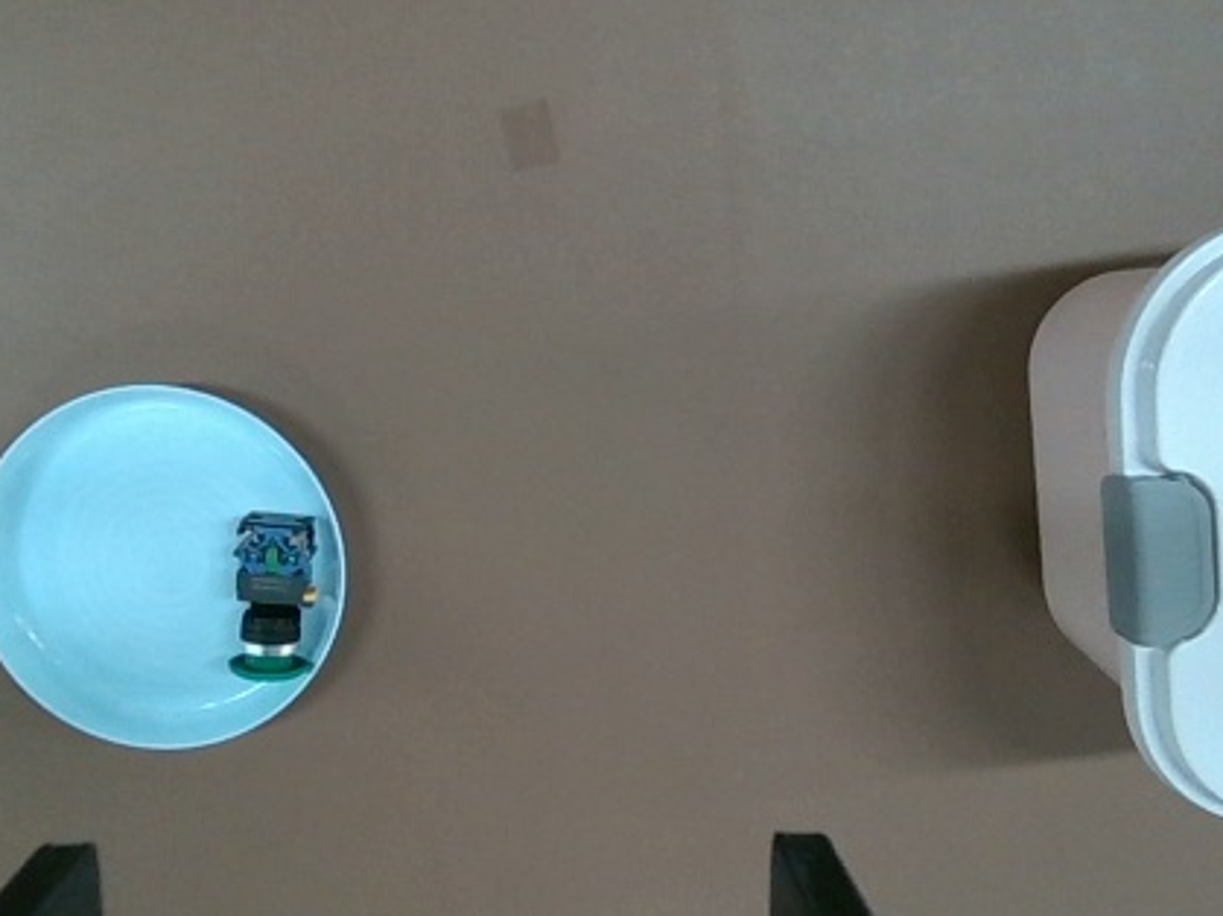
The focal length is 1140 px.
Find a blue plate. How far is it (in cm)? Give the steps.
Location: (106, 517)
Endpoints: (23, 434), (291, 702)
Apparent size = sqrt((291 - 23)^2 + (702 - 434)^2) = 379 px
Actual size: about 18.4 cm
Depth = focal length * actual size / apparent size = 1140 * 18.4 / 379 = 55.3 cm
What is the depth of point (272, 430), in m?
0.54
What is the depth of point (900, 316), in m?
0.55
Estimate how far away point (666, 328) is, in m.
0.55
